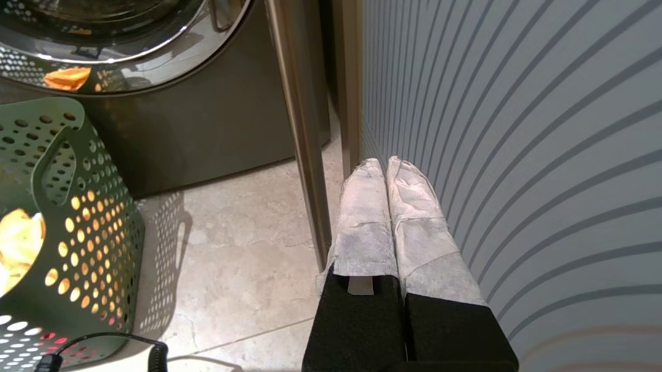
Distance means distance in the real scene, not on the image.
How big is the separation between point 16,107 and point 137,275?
0.36 metres

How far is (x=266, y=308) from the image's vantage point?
748mm

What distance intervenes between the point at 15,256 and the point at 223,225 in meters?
0.35

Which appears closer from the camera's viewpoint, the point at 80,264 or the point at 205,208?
the point at 80,264

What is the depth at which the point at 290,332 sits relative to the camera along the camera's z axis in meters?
0.71

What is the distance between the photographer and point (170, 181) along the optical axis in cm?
89.1

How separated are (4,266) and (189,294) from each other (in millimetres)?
289

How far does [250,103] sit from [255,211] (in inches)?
9.34

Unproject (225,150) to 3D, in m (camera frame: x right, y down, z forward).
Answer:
(-0.225, -0.077, 0.861)

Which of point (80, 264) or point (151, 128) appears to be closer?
point (80, 264)

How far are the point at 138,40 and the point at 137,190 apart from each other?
360 mm

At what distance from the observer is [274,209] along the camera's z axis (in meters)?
0.89

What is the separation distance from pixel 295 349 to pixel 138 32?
1.943 ft

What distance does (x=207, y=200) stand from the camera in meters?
0.91

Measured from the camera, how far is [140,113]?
0.74 metres

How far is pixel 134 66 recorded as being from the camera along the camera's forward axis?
66.9 cm

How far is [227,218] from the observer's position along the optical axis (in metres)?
0.88

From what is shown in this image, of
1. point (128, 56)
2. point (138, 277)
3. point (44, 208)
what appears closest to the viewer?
point (44, 208)

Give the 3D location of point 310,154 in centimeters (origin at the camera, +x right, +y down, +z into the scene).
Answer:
(-1.9, -2.9, 36.9)

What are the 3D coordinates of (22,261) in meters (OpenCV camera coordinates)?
(-0.484, 0.118, 0.645)

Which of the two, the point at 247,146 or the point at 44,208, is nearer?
the point at 44,208

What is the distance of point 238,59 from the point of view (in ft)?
2.34

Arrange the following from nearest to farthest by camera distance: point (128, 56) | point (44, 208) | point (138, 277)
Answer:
point (44, 208) → point (128, 56) → point (138, 277)
